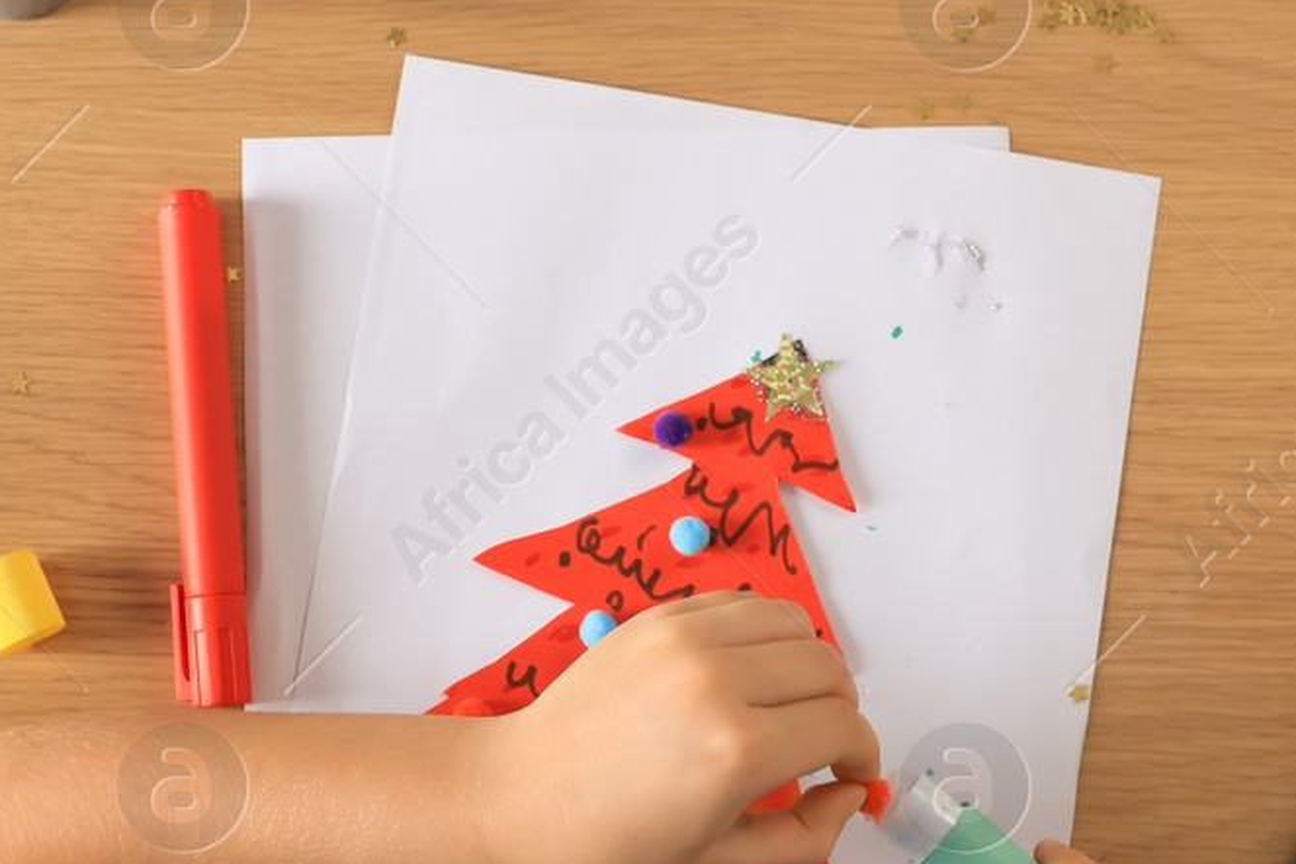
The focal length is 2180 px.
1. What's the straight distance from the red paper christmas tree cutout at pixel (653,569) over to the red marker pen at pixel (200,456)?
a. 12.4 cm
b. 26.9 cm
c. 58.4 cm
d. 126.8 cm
a.
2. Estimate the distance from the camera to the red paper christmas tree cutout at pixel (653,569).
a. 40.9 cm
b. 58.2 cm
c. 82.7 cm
b.
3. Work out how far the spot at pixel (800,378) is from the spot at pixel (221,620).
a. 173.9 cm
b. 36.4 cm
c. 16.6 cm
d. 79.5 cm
c.
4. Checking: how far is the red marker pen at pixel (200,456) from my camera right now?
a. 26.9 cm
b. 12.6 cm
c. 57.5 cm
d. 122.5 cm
c.
